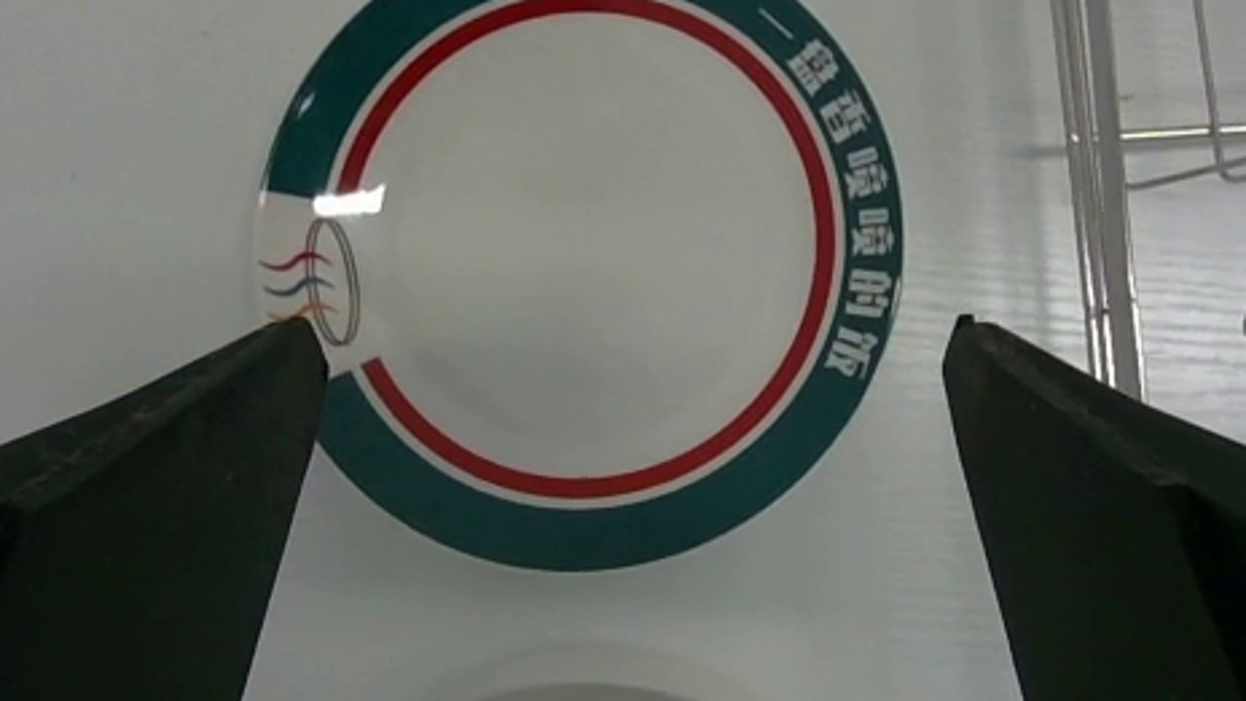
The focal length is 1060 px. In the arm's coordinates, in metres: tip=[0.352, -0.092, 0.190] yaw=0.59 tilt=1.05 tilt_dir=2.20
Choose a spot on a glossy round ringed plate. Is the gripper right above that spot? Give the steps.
Glossy round ringed plate: pixel (578, 224)
Spot straight below the gripper: (700, 376)
Error right in the picture ≈ -0.037 m
Error up in the picture ≈ 0.049 m
Picture right, in the arm's axes = (cos(yaw), sin(yaw)) = (cos(0.59), sin(0.59)) = (0.831, 0.556)
Picture up, in the arm's axes = (-sin(yaw), cos(yaw)) = (-0.556, 0.831)
Move = error right × picture right + error up × picture up = -0.037 × (0.831, 0.556) + 0.049 × (-0.556, 0.831) = (-0.058, 0.020) m
Target = tip + move = (0.352, -0.092) + (-0.058, 0.020) = (0.294, -0.072) m
Length of the move = √((-0.058)² + 0.020²) = 0.061 m
Lined up (within 0.02 m)? 0.061 ≥ 0.02, so no
